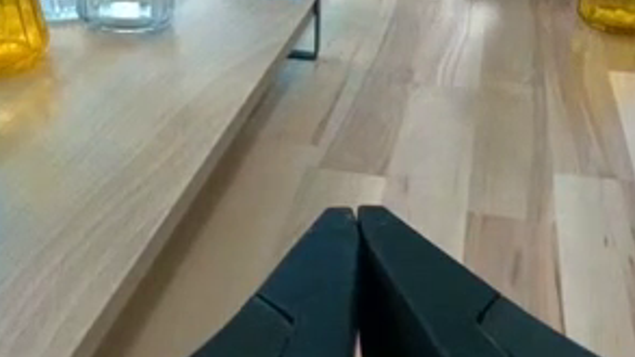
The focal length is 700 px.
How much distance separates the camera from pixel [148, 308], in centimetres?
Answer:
30.1 centimetres
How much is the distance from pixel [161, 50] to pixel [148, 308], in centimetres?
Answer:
17.2 centimetres
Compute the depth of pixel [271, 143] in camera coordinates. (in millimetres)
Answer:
410 millimetres
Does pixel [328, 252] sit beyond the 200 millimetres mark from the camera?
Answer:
nope
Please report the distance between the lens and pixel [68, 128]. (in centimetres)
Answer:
33.5 centimetres
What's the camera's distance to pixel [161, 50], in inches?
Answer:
16.2 inches
